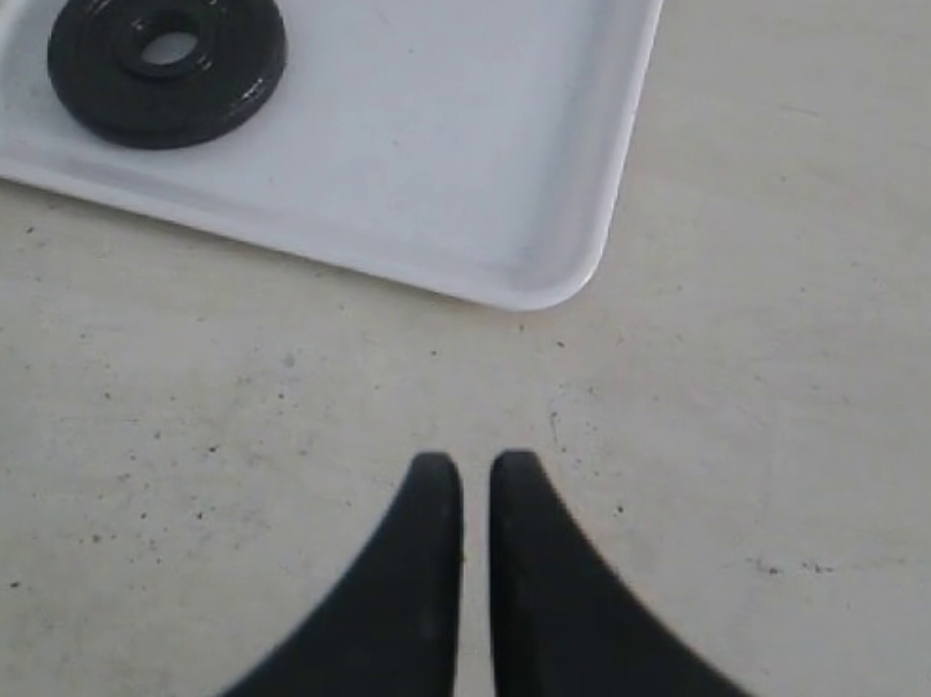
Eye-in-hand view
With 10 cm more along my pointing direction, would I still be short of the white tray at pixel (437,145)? Yes
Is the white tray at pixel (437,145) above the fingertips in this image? Yes.
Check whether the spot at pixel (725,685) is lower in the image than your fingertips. Yes.
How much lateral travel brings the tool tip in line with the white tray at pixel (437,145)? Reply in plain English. It's 1.6 cm to the left.
